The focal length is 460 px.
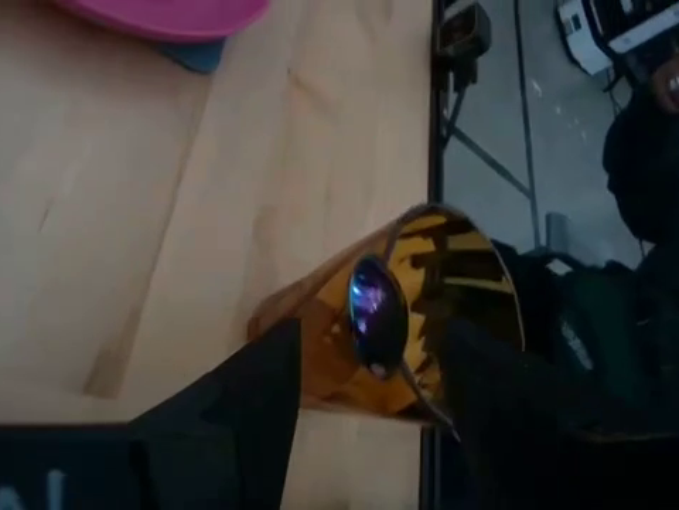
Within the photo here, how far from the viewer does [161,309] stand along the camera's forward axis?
0.22 m

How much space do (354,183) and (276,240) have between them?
8.7 cm

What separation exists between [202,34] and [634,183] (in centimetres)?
74.0

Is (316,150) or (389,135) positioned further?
(389,135)

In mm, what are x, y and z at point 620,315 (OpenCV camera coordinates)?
(421, 90, 686)

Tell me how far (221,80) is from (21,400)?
197 millimetres

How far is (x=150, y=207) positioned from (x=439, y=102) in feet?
0.99

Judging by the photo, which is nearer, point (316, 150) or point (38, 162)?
point (38, 162)

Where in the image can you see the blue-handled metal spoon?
(376, 315)

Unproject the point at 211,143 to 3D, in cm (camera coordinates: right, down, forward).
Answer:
(-7.3, -6.3, 26.0)

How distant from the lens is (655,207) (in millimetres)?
715

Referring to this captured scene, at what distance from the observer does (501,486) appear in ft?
0.25

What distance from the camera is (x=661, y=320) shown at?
637 millimetres

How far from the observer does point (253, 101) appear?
0.945 ft

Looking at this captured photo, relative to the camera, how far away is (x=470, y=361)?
0.09 metres

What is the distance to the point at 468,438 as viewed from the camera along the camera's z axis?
0.09 metres

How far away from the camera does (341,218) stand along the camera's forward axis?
1.042 feet

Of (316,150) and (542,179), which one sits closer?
(316,150)
